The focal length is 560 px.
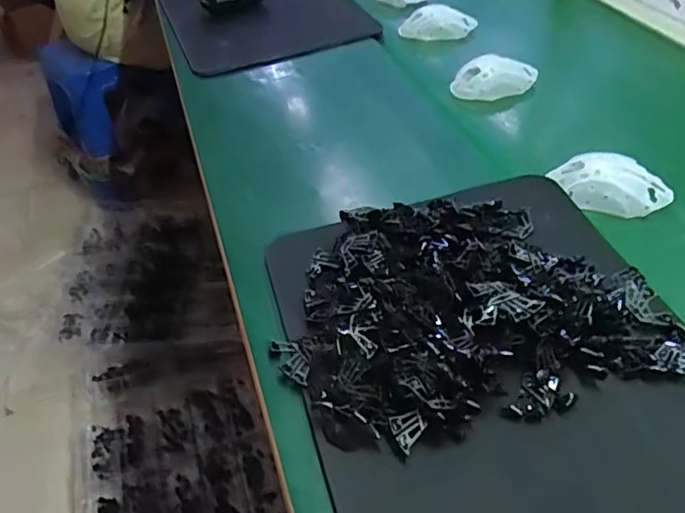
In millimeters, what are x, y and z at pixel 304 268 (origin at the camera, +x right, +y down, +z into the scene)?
(-35, 11, 508)

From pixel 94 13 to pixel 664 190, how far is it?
1202 mm

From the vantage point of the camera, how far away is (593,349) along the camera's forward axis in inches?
16.29

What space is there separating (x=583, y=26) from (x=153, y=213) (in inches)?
43.89

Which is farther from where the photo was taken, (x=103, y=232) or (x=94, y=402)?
(x=103, y=232)

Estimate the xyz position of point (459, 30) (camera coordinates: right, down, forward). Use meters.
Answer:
(0.184, -0.357, 0.888)

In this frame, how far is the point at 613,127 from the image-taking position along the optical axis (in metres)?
1.19

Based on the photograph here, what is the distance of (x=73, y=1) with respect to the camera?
132.6 cm

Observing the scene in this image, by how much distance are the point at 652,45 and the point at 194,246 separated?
1.07 metres

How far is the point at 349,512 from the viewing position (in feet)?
1.27

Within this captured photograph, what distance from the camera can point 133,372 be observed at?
1225 mm

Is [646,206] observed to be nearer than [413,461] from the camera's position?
No

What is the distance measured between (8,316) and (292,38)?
3.241ft

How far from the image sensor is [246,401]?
1.18m

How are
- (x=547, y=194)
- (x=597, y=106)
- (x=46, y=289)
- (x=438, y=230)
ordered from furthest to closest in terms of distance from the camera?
(x=46, y=289)
(x=597, y=106)
(x=547, y=194)
(x=438, y=230)

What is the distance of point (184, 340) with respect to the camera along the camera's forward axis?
1.22 metres

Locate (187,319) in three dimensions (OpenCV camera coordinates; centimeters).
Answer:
(-35.0, 14.3, 127.1)

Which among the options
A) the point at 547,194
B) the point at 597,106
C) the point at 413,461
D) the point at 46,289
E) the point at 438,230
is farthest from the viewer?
the point at 46,289

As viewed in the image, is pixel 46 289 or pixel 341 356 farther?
pixel 46 289

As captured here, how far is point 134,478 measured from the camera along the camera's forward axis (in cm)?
108.1

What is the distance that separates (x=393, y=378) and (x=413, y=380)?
0.01 m

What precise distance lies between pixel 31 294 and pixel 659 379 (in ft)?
4.98

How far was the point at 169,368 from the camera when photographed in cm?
121.7
